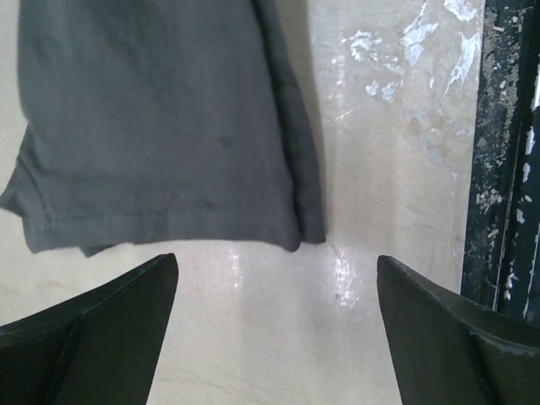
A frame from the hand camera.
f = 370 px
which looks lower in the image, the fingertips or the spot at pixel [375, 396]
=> The spot at pixel [375, 396]
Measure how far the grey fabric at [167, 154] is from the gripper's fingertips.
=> Approx. 10.1 cm
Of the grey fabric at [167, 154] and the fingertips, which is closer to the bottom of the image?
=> The fingertips
